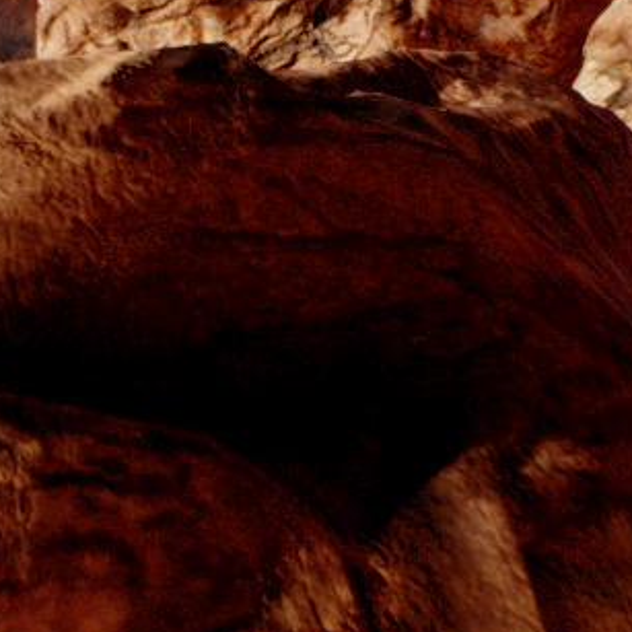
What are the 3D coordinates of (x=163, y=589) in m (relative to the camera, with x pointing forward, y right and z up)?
(4.30, -1.00, -1.74)

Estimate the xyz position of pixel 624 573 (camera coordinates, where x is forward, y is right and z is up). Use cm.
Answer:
(463, 196, -163)

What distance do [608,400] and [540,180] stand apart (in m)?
3.55

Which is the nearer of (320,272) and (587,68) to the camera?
(320,272)

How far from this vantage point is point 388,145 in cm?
557

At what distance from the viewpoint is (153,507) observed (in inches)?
171

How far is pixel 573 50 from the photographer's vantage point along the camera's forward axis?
28.7m

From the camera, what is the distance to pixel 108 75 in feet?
15.8

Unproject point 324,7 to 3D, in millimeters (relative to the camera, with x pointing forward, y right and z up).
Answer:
(28375, 290, 13779)

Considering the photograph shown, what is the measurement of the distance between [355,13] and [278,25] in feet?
11.0

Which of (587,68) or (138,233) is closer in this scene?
(138,233)

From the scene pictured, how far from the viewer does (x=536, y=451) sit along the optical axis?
5.00 m

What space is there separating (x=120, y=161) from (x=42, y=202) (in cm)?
62

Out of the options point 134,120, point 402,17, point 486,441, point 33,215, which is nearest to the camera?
point 33,215

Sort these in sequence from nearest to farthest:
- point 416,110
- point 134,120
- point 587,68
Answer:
point 134,120 → point 416,110 → point 587,68

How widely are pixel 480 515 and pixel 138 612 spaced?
2299mm

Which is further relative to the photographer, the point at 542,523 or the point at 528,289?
the point at 528,289

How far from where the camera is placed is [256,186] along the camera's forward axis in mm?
4764

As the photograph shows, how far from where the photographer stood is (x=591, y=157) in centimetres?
908

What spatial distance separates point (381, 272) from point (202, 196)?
5.01 feet

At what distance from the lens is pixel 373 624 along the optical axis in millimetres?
4418

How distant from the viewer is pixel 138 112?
4674 mm

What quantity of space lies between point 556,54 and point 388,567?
2890 centimetres
